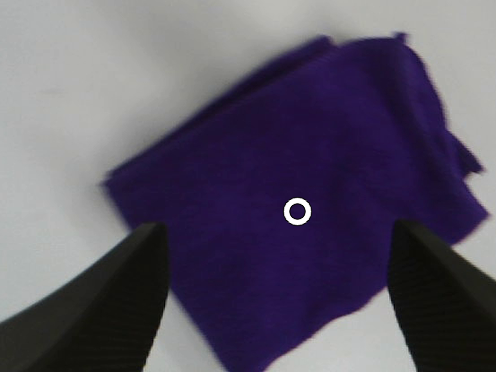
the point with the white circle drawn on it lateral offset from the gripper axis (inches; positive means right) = 0.5
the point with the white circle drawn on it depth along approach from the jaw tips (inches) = 4.3
